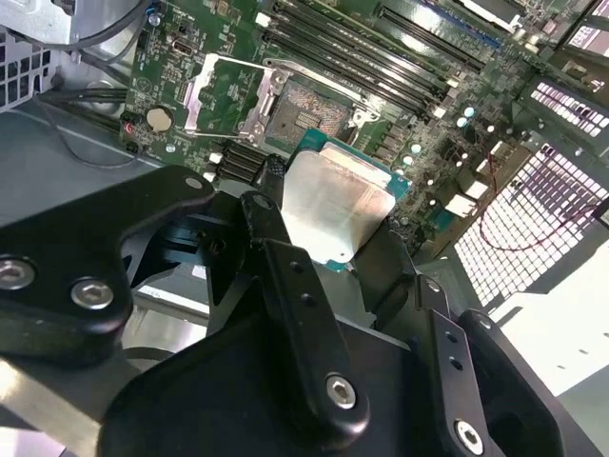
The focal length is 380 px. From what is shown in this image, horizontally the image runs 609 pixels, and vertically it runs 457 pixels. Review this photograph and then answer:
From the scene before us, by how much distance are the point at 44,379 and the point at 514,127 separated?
13.73 inches

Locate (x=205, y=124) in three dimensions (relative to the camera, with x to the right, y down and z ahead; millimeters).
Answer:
(-83, -87, 319)

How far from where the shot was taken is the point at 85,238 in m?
0.07

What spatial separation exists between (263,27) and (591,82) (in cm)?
20.9

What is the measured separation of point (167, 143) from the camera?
33.0 centimetres

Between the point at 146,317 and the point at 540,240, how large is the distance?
0.38 m

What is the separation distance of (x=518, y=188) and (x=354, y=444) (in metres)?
0.29

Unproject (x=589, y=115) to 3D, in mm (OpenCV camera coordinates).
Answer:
(174, -68, 227)

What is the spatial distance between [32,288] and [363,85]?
0.28 metres

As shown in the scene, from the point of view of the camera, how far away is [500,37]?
0.22 meters

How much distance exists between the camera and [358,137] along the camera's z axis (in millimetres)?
322

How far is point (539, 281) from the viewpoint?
234 millimetres

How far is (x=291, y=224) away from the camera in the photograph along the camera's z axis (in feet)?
0.48

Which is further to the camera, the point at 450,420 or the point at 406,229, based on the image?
the point at 406,229

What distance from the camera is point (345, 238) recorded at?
0.489 ft

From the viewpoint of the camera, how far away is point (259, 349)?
0.231 feet

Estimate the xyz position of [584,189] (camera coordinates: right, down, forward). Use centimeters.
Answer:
(17.8, -2.3, 23.6)

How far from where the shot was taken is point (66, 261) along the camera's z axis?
0.06 m

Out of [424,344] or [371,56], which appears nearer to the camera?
[424,344]

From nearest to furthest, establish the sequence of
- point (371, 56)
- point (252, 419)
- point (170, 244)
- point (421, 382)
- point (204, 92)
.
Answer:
point (252, 419) → point (421, 382) → point (170, 244) → point (371, 56) → point (204, 92)

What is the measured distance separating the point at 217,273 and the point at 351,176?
0.208 feet

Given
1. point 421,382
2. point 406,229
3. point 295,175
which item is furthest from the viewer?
point 406,229

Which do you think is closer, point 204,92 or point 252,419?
point 252,419
